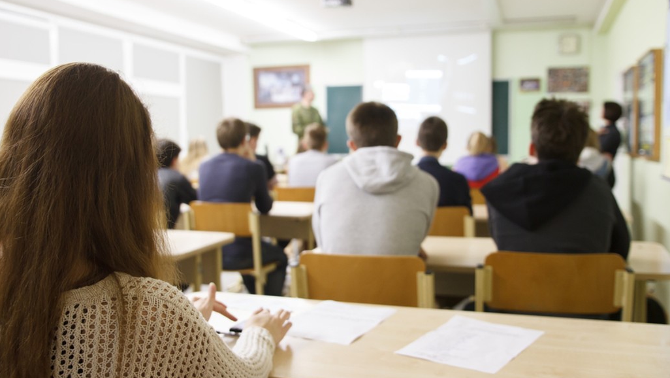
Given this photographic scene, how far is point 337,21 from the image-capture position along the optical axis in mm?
8238

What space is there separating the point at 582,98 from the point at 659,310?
6717mm

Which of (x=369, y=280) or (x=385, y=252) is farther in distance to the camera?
(x=385, y=252)

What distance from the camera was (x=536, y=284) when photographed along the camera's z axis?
190 cm

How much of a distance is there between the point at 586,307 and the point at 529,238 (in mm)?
374

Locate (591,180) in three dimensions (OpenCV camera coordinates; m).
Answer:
(0.94, -0.03, 2.19)

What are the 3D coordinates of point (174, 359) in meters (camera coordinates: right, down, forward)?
(-0.26, 0.27, 0.95)

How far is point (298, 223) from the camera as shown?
4.23 m

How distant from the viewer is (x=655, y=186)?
450cm

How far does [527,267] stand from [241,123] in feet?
8.08

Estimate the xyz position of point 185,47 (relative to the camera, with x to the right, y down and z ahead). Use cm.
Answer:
(-228, -215, 889)

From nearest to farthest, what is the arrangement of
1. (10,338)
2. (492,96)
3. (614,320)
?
1. (10,338)
2. (614,320)
3. (492,96)

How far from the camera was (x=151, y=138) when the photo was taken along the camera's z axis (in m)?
1.00

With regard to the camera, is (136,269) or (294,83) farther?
(294,83)

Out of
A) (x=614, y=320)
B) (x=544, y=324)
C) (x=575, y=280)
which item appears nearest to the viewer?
(x=544, y=324)

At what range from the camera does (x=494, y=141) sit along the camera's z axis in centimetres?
611

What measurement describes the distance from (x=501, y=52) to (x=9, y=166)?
872 cm

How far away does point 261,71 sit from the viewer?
1005 centimetres

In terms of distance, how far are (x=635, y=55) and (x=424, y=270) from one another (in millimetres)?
4772

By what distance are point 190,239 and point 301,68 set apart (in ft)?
23.7

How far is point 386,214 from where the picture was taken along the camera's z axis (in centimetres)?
237

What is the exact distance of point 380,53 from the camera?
30.0 ft

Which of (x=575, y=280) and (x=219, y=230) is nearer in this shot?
(x=575, y=280)
